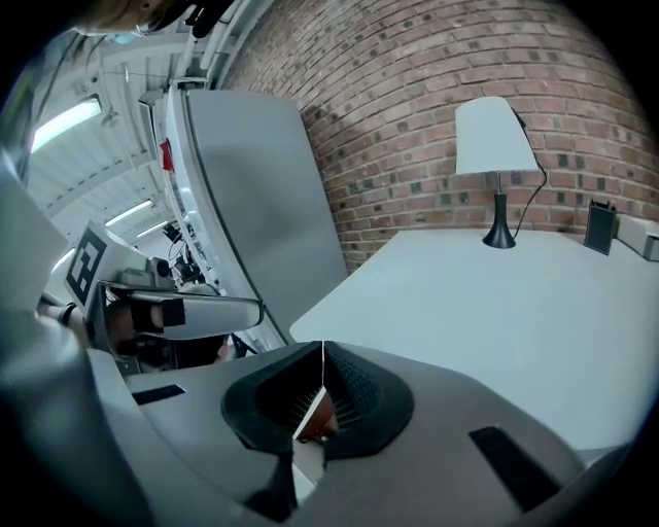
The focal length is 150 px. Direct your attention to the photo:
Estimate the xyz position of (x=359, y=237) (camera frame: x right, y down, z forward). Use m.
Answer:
(0.169, -0.137, 0.796)

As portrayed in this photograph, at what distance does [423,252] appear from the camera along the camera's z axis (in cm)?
41.1

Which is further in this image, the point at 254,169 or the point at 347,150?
the point at 347,150

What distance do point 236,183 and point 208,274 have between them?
2.194 feet

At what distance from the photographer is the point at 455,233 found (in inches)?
17.90

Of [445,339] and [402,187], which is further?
[402,187]

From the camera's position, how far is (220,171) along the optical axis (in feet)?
1.273

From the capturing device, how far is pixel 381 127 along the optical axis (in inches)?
18.53

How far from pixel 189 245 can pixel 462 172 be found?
1.222 meters

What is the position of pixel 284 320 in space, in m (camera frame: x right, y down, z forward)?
(-0.169, 0.226, 0.588)

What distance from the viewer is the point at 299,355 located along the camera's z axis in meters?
0.085

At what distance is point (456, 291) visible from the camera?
240 millimetres

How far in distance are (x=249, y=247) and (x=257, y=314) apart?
1.392 feet

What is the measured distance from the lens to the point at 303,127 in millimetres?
595

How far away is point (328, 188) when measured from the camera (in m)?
0.772

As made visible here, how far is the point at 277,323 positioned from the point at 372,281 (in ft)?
1.335

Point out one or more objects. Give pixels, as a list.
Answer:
- small black box (600,225)
- red brick wall (443,62)

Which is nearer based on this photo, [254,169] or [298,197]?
[254,169]
